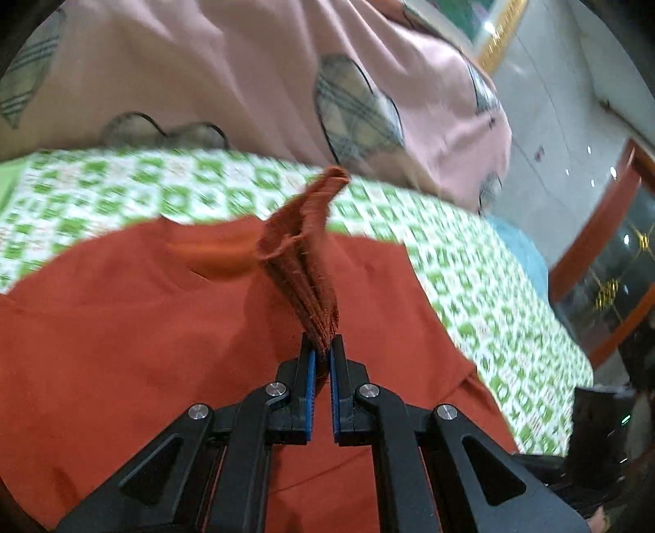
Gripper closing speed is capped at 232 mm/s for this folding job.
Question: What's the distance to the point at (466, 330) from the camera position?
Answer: Around 0.308m.

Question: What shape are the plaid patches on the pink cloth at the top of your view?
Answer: Hearts

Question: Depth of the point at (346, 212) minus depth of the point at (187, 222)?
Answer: The point at (346, 212) is 0.130m farther back.

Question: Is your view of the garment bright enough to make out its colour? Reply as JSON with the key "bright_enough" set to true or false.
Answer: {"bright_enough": true}

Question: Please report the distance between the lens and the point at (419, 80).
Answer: I'd estimate 0.354m.

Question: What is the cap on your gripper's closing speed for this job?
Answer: The gripper's closing speed is capped at 232 mm/s.

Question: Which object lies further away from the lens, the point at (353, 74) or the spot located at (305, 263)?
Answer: Looks like the point at (353, 74).

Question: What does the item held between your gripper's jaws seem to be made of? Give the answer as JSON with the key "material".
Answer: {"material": "fabric"}

